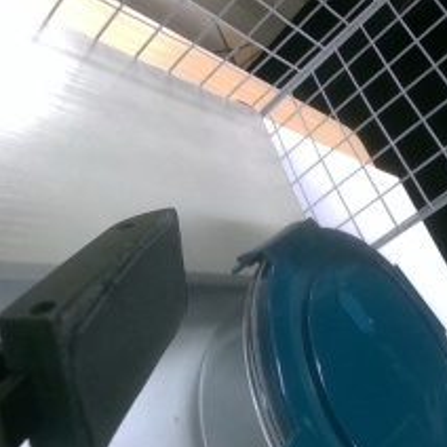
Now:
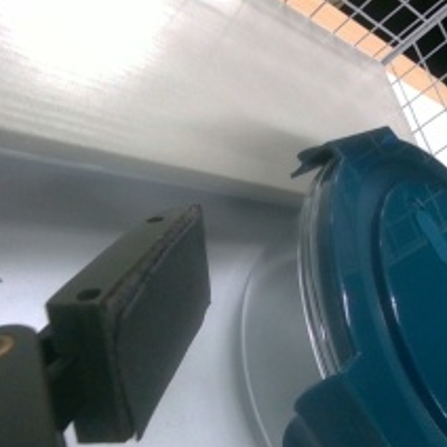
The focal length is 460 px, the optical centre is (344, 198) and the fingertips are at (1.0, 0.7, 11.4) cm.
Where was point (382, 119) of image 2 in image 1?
[271, 177]
